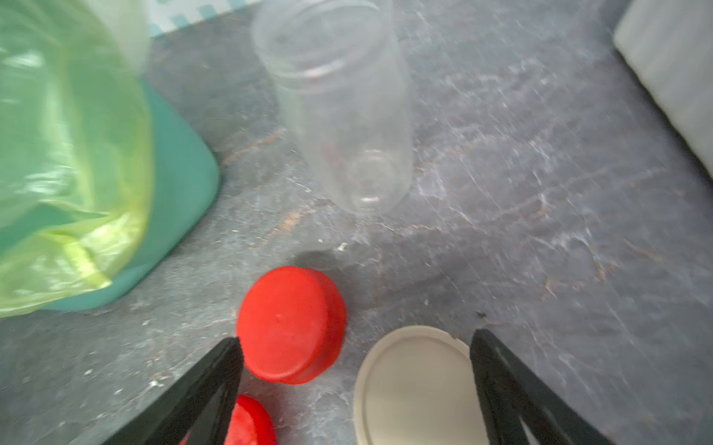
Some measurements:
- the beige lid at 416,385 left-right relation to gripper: Right
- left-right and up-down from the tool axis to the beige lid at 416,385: Right: 0.038 meters / down: 0.062 meters
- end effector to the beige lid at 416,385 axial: 0.028 meters
